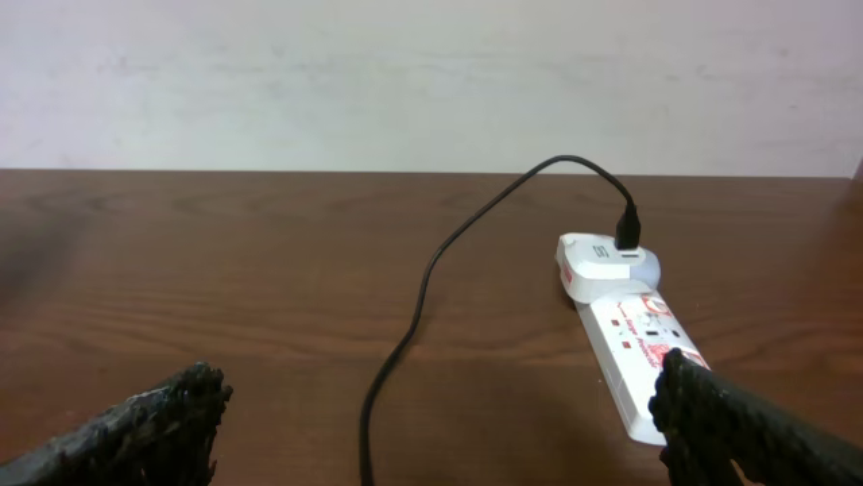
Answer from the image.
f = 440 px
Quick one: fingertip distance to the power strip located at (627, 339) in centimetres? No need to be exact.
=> 23
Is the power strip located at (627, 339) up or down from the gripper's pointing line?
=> down
